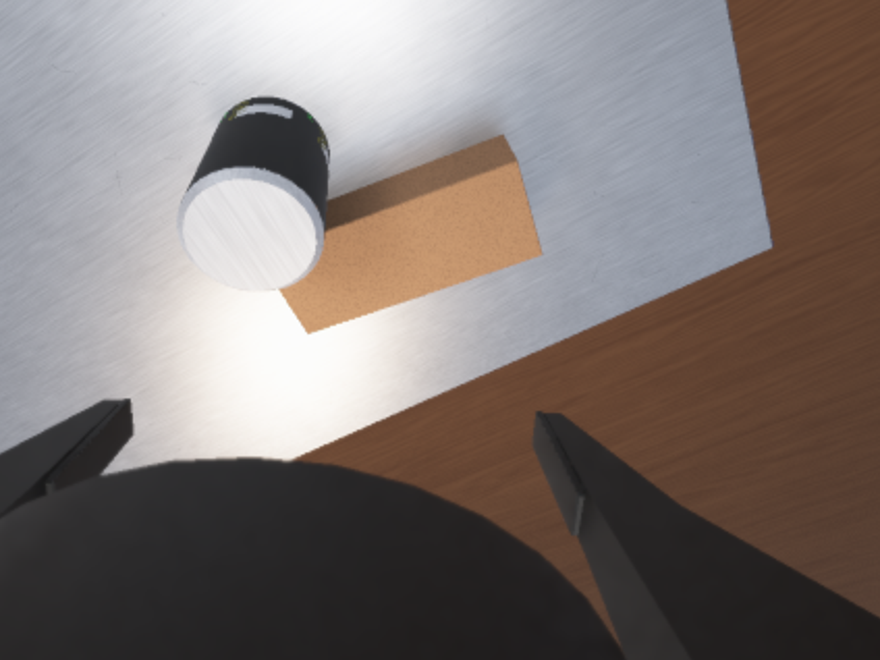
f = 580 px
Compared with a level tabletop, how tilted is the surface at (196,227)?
0 deg
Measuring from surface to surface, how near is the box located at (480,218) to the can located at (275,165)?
1.0 cm
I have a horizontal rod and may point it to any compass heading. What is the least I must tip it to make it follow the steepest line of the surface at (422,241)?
0 deg
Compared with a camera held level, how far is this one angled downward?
48 deg
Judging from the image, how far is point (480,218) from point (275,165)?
14.6 cm
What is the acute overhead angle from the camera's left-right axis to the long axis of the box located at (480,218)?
18 deg
